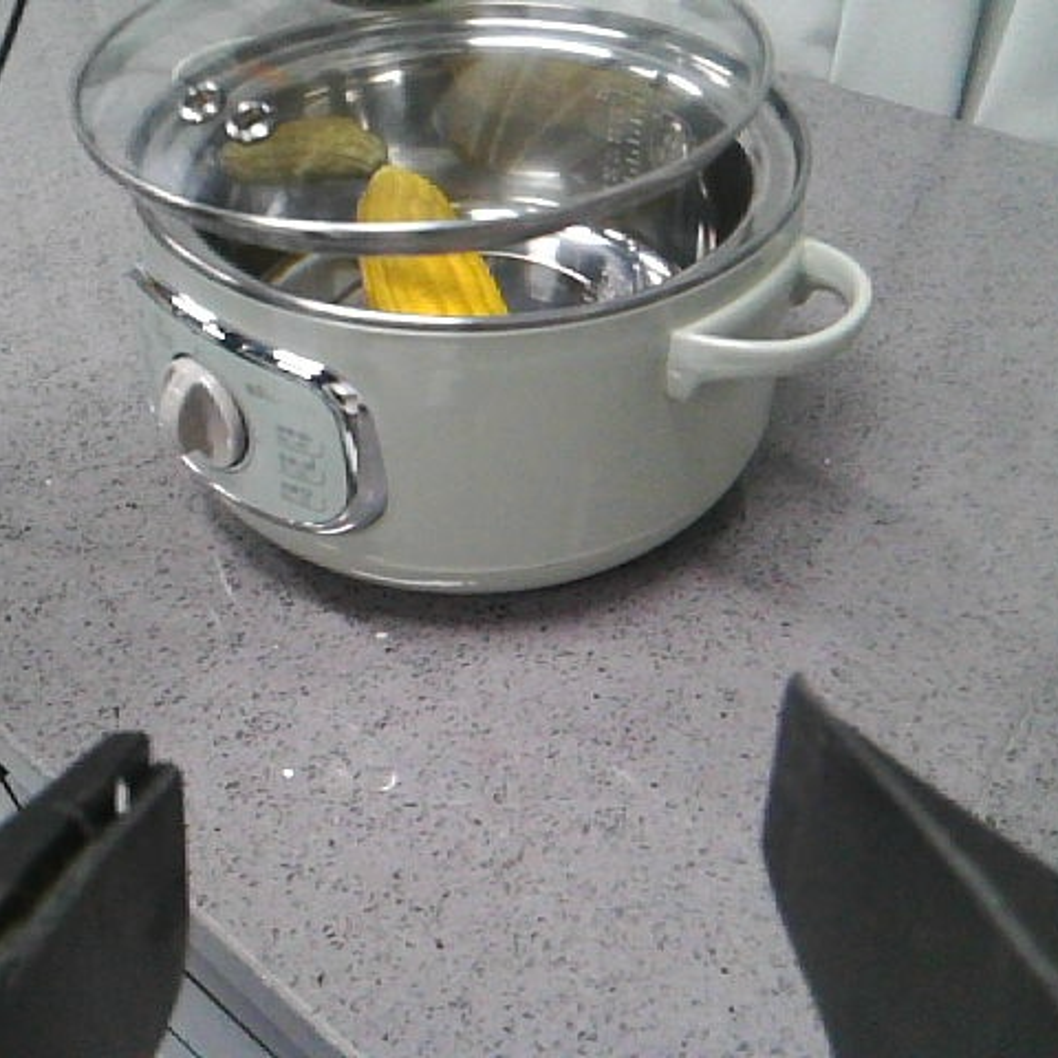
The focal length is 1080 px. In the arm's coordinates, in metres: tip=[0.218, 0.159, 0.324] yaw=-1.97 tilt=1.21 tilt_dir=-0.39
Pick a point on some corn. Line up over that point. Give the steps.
Corn: at (426, 285)
Spot straight below the gripper: below the image
Error right in the image ≈ -0.016 m
Error up in the image ≈ 0.275 m
Image right, in the arm's axes = (cos(yaw), sin(yaw)) = (cos(-1.97), sin(-1.97)) = (-0.389, -0.921)
Image up, in the arm's axes = (-sin(yaw), cos(yaw)) = (0.921, -0.389)
Move = error right × image right + error up × image up = -0.016 × (-0.389, -0.921) + 0.275 × (0.921, -0.389) = (0.259, -0.092) m
Target = tip + move = (0.218, 0.159) + (0.259, -0.092) = (0.477, 0.067) m
Distance to move = √(0.259² + (-0.092)²) = 0.275 m
Lined up before moving (within 0.02 m)? 0.275 ≥ 0.02, so no
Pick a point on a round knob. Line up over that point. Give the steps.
Round knob: at (197, 408)
Spot straight below the gripper: below the image
Error right in the image ≈ -0.090 m
Error up in the image ≈ 0.219 m
Image right, in the arm's axes = (cos(yaw), sin(yaw)) = (cos(-1.97), sin(-1.97)) = (-0.389, -0.921)
Image up, in the arm's axes = (-sin(yaw), cos(yaw)) = (0.921, -0.389)
Move = error right × image right + error up × image up = -0.090 × (-0.389, -0.921) + 0.219 × (0.921, -0.389) = (0.237, -0.002) m
Target = tip + move = (0.218, 0.159) + (0.237, -0.002) = (0.455, 0.157) m
Distance to move = √(0.237² + (-0.002)²) = 0.237 m
Lined up before moving (within 0.02 m)? 0.237 ≥ 0.02, so no
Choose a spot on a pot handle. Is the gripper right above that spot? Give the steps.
Pot handle: at (702, 358)
Spot straight below the gripper: below the image
Error right in the image ≈ 0.067 m
Error up in the image ≈ 0.203 m
Image right, in the arm's axes = (cos(yaw), sin(yaw)) = (cos(-1.97), sin(-1.97)) = (-0.389, -0.921)
Image up, in the arm's axes = (-sin(yaw), cos(yaw)) = (0.921, -0.389)
Move = error right × image right + error up × image up = 0.067 × (-0.389, -0.921) + 0.203 × (0.921, -0.389) = (0.161, -0.141) m
Target = tip + move = (0.218, 0.159) + (0.161, -0.141) = (0.379, 0.018) m
Distance to move = √(0.161² + (-0.141)²) = 0.214 m
Lined up (within 0.02 m)? 0.214 ≥ 0.02, so no
